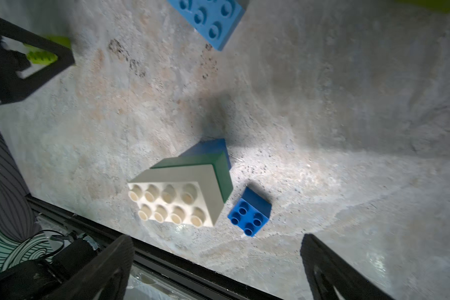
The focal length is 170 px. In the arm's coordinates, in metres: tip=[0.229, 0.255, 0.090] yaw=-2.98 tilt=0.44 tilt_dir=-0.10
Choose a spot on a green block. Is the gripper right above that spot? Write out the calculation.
Green block: pixel (225, 181)
Going straight down, the gripper lands at: (251, 172)
Offset right in the image ≈ -0.009 m
Offset up in the image ≈ 0.015 m (measured in the arm's xy plane; from this camera angle, the point appears below the landing spot)
Image right, in the arm's axes = (cos(yaw), sin(yaw)) = (cos(-2.98), sin(-2.98)) = (-0.987, -0.161)
Image up, in the arm's axes = (-sin(yaw), cos(yaw)) = (0.161, -0.987)
Move = offset right × image right + offset up × image up = -0.009 × (-0.987, -0.161) + 0.015 × (0.161, -0.987) = (0.011, -0.013) m
Target = tip + move = (0.229, 0.255) + (0.011, -0.013) = (0.240, 0.242) m
Length of the move = √(0.011² + (-0.013)²) = 0.017 m
Lined up (within 0.02 m)? 0.017 < 0.02, so yes
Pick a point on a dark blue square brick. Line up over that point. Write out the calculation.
Dark blue square brick: pixel (249, 216)
Going straight down, the gripper lands at: (251, 172)
Offset right in the image ≈ 0.006 m
Offset up in the image ≈ -0.034 m
Image right, in the arm's axes = (cos(yaw), sin(yaw)) = (cos(-2.98), sin(-2.98)) = (-0.987, -0.161)
Image up, in the arm's axes = (-sin(yaw), cos(yaw)) = (0.161, -0.987)
Move = offset right × image right + offset up × image up = 0.006 × (-0.987, -0.161) + (-0.034) × (0.161, -0.987) = (-0.011, 0.033) m
Target = tip + move = (0.229, 0.255) + (-0.011, 0.033) = (0.218, 0.288) m
Length of the move = √((-0.011)² + 0.033²) = 0.035 m
Lined up before the move (within 0.02 m)? 0.035 ≥ 0.02, so no
